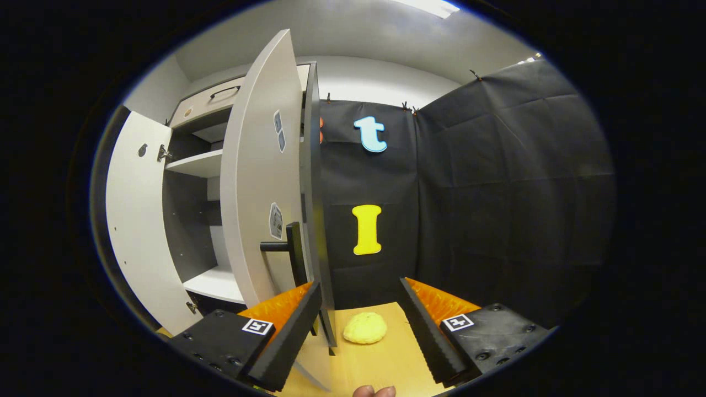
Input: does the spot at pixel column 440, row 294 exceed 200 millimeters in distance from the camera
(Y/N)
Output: N
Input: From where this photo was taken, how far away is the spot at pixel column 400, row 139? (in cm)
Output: 108.4
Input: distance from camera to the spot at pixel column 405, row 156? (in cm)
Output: 108.5
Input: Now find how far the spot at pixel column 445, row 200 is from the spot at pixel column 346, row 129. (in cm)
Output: 75.9
